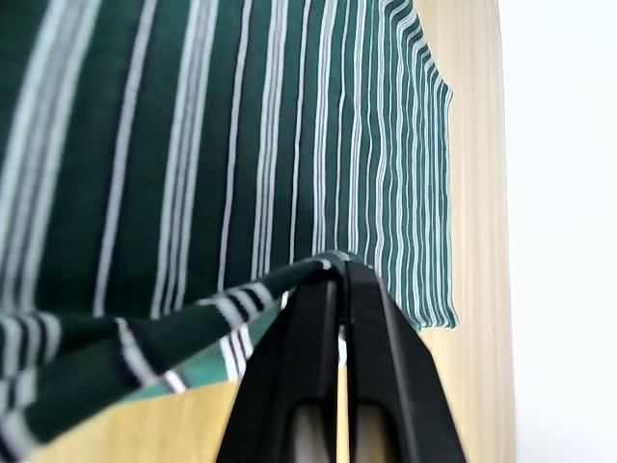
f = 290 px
- What's the distance between pixel (107,419) and pixel (401,80)? [mm] Leave out the unit.
= 306
- What's the distance between pixel (231,258) and pixel (383,48)? [mm] Leave out the unit.
= 219
- What's the distance between pixel (367,186) and pixel (103,183)? [mm] Leave out the unit.
= 162
- Camera-to-pixel (107,419) range? [mm] Leave out the unit.
= 108
- distance camera pixel (231,258)
[mm] Leave out the unit.
= 127
- From the camera's point of view, is pixel (401,80) or pixel (367,186) farther away?
= pixel (401,80)
